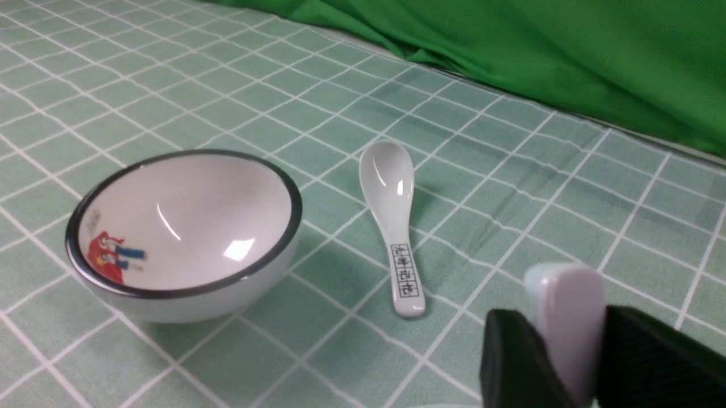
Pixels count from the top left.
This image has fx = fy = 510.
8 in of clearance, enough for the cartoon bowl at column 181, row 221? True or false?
True.
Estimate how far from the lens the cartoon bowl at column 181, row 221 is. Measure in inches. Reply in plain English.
Maybe 11.7 in.
